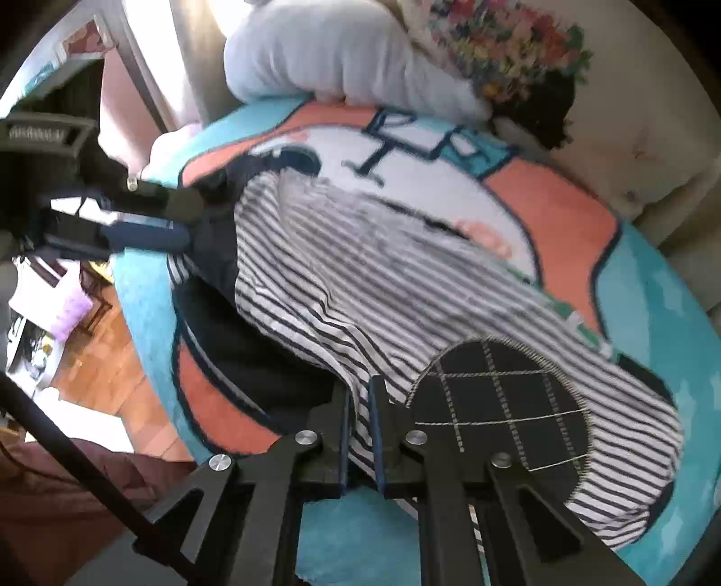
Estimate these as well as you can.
As far as I can tell, the spot at pixel (467, 444) is 112 mm from the camera.
Between the spot at pixel (548, 202) and the spot at pixel (445, 298), the one lying at greater depth is the spot at pixel (548, 202).
Depth comparison of the spot at pixel (574, 296) and the spot at pixel (341, 541): the farther is the spot at pixel (574, 296).
